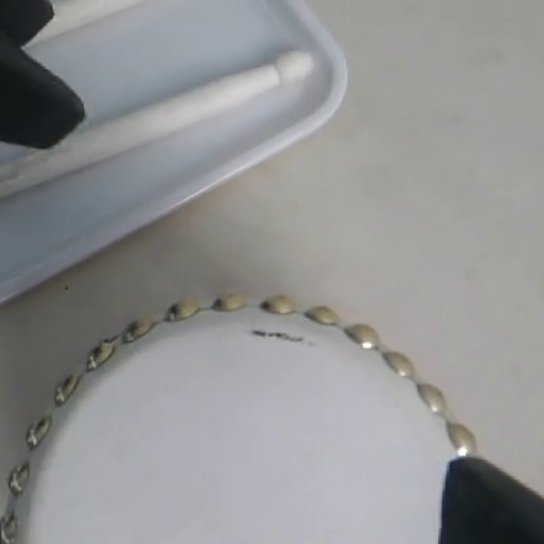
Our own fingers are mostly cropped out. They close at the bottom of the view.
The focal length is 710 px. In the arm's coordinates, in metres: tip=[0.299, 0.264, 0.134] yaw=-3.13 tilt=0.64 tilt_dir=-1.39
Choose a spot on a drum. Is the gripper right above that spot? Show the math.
Drum: pixel (221, 521)
Where the gripper would land: (237, 520)
Offset right in the image: about -0.004 m
Offset up in the image: about 0.000 m
Image right, in the arm's axes = (cos(yaw), sin(yaw)) = (cos(-3.13), sin(-3.13)) = (-1.000, -0.012)
Image up, in the arm's axes = (-sin(yaw), cos(yaw)) = (0.012, -1.000)
Move = offset right * image right + offset up * image up = -0.004 * (-1.000, -0.012) + 0.000 * (0.012, -1.000) = (0.004, 0.000) m
Goal = tip + move = (0.299, 0.264) + (0.004, 0.000) = (0.303, 0.264) m
Length of the move = sqrt(0.004^2 + 0.000^2) = 0.004 m
Lined up (within 0.02 m)? 0.004 < 0.02, so yes
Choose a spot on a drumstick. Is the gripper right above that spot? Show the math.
Drumstick: pixel (157, 122)
Where the gripper would land: (237, 520)
Offset right in the image: about -0.044 m
Offset up in the image: about 0.177 m
Image right, in the arm's axes = (cos(yaw), sin(yaw)) = (cos(-3.13), sin(-3.13)) = (-1.000, -0.012)
Image up, in the arm's axes = (-sin(yaw), cos(yaw)) = (0.012, -1.000)
Move = offset right * image right + offset up * image up = -0.044 * (-1.000, -0.012) + 0.177 * (0.012, -1.000) = (0.046, -0.176) m
Goal = tip + move = (0.299, 0.264) + (0.046, -0.176) = (0.345, 0.088) m
Length of the move = sqrt(0.046^2 + (-0.176)^2) = 0.182 m
Lined up (within 0.02 m)? 0.182 >= 0.02, so no
